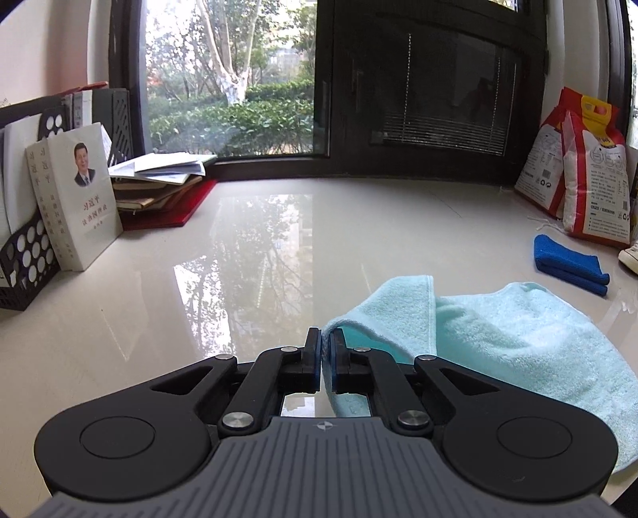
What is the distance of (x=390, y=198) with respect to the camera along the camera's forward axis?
0.69 metres

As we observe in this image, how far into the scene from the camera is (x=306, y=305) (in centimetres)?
35.2

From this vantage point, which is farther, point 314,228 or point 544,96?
point 544,96

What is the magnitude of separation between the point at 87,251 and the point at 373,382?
53.6 centimetres

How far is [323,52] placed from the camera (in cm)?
65.4

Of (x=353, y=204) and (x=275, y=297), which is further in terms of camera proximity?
(x=353, y=204)

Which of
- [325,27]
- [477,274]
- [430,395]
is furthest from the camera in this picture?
[325,27]

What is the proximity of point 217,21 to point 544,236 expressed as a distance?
985 millimetres

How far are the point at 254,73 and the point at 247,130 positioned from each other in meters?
0.17

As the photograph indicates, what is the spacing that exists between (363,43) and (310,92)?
20.9 centimetres

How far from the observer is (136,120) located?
2.206 ft

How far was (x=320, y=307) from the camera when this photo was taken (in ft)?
1.15

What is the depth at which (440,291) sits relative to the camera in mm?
381

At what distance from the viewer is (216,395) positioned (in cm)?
7.4

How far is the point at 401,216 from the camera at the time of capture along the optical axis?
23.48 inches

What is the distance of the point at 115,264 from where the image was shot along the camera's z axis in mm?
412

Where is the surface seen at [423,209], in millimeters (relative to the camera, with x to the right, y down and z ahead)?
(213, -116, 635)

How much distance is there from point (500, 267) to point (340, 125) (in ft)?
1.83

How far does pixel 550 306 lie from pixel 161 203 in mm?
734

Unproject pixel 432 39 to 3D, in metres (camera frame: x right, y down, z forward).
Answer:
(0.301, -0.639, 0.644)

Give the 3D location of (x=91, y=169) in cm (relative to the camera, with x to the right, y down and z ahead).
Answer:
(-42.5, -16.8, 39.6)

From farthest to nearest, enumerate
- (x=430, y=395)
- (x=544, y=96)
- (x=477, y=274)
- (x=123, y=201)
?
(x=544, y=96)
(x=123, y=201)
(x=477, y=274)
(x=430, y=395)

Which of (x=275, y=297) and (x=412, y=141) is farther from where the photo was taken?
(x=412, y=141)
